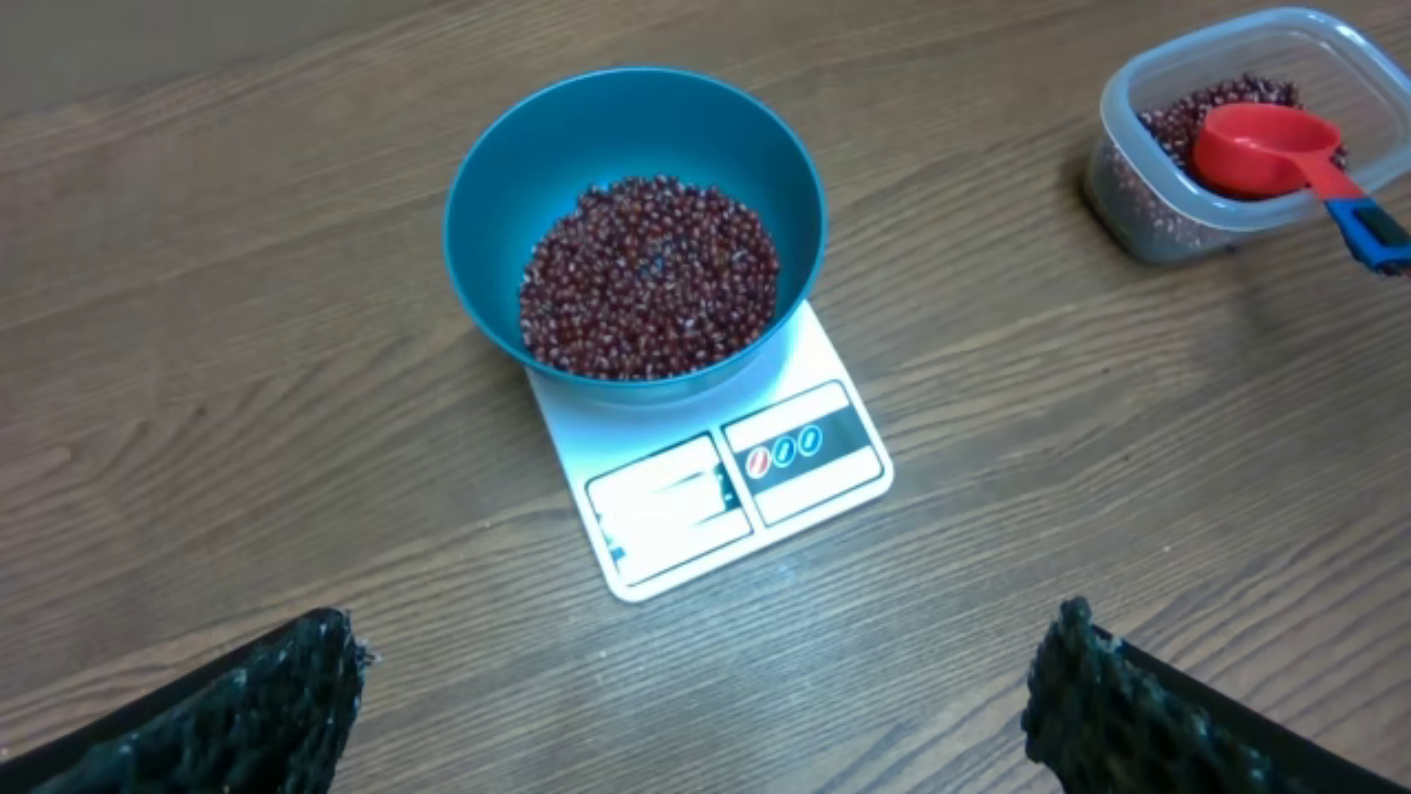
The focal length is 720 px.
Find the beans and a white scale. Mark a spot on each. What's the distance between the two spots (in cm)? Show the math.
Beans: pixel (647, 270), depth ≈ 36.7 cm
White scale: pixel (660, 497), depth ≈ 35.1 cm
Offset in the image plane ≈ 11.4 cm
Depth offset = 36.7 − 35.1 = 1.6 cm
Total distance = √(offset in the image plane² + depth offset²) = √(11.4² + 1.6²) = 11.5 cm
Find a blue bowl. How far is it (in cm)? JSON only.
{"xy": [640, 122], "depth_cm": 36.5}
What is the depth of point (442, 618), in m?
0.35
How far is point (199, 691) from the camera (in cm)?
6.9
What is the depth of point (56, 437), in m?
0.38
